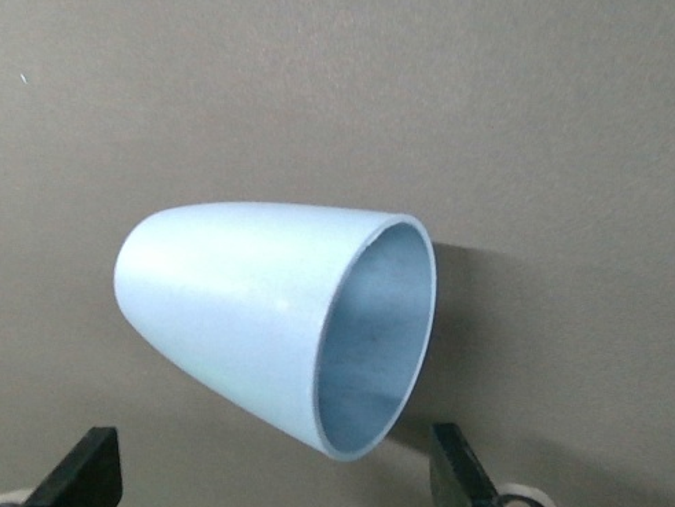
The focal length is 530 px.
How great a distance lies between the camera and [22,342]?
32.3cm

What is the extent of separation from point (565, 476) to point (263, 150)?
172 millimetres

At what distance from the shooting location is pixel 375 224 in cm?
14.3

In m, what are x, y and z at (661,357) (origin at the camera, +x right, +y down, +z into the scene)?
(0.102, 0.033, 0.171)

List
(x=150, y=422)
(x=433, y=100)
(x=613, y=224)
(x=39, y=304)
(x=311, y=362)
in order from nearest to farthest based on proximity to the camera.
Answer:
(x=311, y=362) < (x=613, y=224) < (x=433, y=100) < (x=150, y=422) < (x=39, y=304)

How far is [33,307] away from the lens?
1.038 ft

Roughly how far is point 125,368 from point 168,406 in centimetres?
3.5

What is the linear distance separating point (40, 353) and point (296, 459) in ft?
0.61

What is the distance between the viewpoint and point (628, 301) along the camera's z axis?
0.572 feet

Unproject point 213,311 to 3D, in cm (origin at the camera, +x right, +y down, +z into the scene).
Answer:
(-3.5, 1.6, 15.0)

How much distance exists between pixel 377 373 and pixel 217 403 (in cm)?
10.3

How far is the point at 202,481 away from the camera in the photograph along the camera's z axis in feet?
0.85

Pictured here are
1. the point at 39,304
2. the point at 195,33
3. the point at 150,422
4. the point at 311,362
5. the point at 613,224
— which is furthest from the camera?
the point at 39,304

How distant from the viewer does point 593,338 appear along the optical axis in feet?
0.59

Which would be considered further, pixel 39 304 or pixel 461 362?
pixel 39 304

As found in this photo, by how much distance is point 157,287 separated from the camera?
16.7 cm

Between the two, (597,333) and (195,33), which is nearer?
(597,333)

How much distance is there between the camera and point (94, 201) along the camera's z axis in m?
0.29

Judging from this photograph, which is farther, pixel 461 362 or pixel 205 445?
pixel 205 445

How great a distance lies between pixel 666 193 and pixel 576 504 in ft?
0.35

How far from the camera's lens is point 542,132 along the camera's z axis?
183mm

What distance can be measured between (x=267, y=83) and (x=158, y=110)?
6.6 centimetres

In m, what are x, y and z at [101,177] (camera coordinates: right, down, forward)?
(-0.129, -0.041, 0.283)
